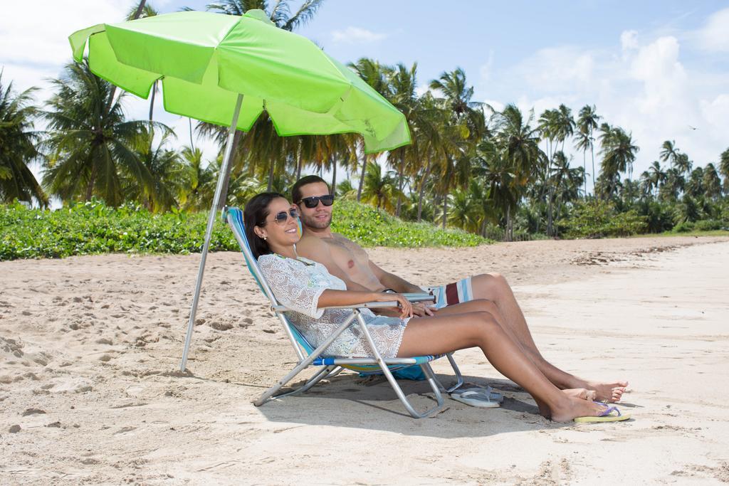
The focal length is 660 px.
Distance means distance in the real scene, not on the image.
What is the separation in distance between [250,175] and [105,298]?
1046 inches

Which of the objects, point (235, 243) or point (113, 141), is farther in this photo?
point (113, 141)

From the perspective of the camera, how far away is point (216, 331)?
5582 millimetres

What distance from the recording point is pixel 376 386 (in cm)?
386

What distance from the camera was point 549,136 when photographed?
59.4 m

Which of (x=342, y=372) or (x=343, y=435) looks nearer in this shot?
(x=343, y=435)

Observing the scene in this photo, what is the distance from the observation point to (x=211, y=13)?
12.0 feet

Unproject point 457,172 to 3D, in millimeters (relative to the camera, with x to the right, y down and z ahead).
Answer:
(5754, -4365, 40875)

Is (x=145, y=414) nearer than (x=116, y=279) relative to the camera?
Yes

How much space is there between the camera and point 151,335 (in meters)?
5.09

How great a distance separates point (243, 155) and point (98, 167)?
531 cm

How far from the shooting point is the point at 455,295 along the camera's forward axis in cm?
370

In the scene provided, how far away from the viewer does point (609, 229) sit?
4356 cm

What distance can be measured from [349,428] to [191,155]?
33.3 metres

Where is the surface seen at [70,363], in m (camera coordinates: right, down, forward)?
(-1.80, 0.74, 4.05)

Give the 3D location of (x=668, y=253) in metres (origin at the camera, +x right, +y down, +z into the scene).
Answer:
(9.06, 0.32, 19.64)

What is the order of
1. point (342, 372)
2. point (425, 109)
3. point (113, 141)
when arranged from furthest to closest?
1. point (425, 109)
2. point (113, 141)
3. point (342, 372)

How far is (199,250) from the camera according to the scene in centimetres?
1276

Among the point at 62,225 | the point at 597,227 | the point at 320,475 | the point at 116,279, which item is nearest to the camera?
the point at 320,475

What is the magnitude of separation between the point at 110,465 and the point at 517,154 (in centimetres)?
4685

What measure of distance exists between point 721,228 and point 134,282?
4833 cm

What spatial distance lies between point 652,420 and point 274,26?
281cm

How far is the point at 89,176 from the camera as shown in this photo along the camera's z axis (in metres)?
25.2
